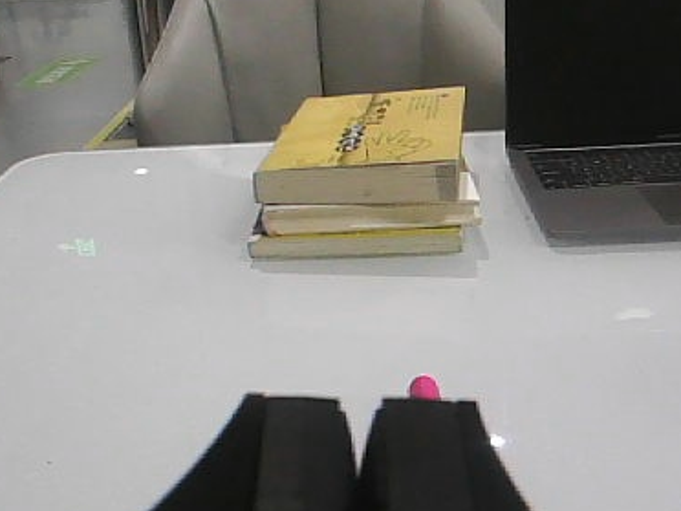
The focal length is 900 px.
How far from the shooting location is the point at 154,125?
1.063 m

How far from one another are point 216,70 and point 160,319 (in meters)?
0.631

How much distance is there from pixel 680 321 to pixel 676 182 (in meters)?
0.226

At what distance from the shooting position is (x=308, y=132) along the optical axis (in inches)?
28.28

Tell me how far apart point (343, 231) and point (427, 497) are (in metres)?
0.551

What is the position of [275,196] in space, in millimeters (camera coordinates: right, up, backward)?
(-46, 42, -638)

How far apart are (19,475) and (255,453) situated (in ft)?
1.206

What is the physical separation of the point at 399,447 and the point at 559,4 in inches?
29.91

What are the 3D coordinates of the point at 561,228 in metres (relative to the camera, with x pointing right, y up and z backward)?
(0.160, 0.020, -0.647)

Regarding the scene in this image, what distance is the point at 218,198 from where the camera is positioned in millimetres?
774

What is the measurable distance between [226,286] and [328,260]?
77mm

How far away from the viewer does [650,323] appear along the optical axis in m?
0.526

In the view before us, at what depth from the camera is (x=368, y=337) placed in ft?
1.747

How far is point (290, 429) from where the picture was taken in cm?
10.6

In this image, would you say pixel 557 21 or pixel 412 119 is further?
pixel 557 21

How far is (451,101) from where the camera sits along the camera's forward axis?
754 millimetres

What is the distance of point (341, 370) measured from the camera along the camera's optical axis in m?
0.499

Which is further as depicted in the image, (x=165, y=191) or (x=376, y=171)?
(x=165, y=191)

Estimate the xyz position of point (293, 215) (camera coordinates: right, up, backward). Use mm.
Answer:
(-33, 29, -639)

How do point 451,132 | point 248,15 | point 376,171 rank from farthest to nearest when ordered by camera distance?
point 248,15, point 451,132, point 376,171

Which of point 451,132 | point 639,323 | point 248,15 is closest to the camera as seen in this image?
point 639,323

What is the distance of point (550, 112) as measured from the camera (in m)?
0.818

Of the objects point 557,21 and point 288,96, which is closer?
point 557,21
